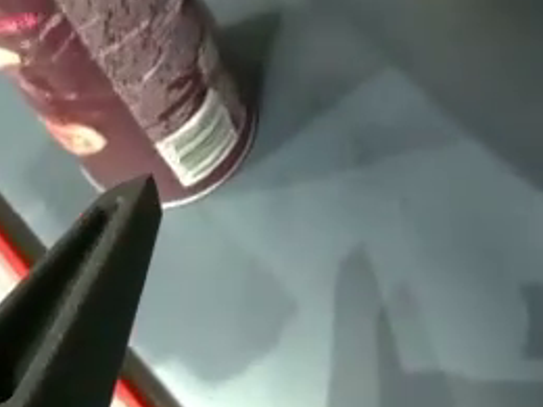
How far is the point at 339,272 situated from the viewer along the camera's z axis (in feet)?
0.809

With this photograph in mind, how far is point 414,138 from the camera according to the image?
26.3cm

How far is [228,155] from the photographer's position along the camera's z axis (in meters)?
0.267

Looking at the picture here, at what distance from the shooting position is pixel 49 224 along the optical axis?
28.1cm

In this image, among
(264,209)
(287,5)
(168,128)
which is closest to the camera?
(168,128)

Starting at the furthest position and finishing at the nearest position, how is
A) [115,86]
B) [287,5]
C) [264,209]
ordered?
1. [287,5]
2. [264,209]
3. [115,86]

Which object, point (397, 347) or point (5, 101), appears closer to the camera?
point (397, 347)

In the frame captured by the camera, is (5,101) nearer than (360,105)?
No

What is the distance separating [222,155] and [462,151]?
9.2cm

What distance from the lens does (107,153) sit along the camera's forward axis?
23.6 cm

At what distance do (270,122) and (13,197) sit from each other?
106 mm

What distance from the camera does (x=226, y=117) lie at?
10.08 inches

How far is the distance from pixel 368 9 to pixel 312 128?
0.061m

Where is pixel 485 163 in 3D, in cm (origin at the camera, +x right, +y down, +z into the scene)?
(8.2, -1.5, 25.3)

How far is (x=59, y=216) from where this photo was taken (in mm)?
282

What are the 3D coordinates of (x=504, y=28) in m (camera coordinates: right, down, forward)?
(0.097, -0.073, 0.275)

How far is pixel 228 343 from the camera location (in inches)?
9.63

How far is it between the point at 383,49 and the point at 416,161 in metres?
0.054

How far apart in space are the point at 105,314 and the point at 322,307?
0.486ft

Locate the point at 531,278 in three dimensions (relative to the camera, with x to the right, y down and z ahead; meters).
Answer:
(0.093, 0.027, 0.233)

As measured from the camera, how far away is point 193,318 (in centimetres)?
25.1

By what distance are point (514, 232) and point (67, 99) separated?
155mm

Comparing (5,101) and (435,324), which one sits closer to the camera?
(435,324)
